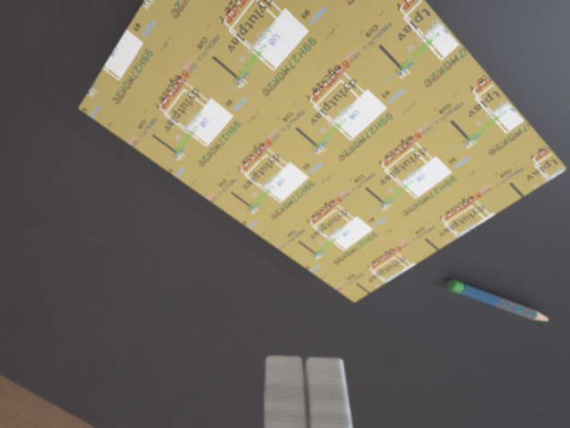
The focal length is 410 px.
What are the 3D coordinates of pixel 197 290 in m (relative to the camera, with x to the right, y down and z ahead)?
(-0.068, 0.059, 0.315)

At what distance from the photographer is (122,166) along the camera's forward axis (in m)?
0.249

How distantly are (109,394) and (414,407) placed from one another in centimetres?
30.2

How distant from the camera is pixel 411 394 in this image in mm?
396

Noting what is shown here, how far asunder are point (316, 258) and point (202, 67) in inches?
5.31

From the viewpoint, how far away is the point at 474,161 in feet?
0.736

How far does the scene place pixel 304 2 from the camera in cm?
17.7

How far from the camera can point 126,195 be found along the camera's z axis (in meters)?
0.262

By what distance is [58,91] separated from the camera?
0.220 m

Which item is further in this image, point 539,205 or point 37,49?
point 539,205

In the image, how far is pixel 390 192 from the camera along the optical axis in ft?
0.773

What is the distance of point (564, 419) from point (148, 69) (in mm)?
478

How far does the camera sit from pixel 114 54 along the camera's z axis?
0.189 m

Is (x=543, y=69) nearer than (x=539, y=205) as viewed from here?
Yes

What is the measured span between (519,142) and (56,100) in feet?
0.812

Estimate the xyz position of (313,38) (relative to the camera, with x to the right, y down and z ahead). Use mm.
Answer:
(12, -78, 186)

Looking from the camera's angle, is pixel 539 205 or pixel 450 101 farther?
pixel 539 205
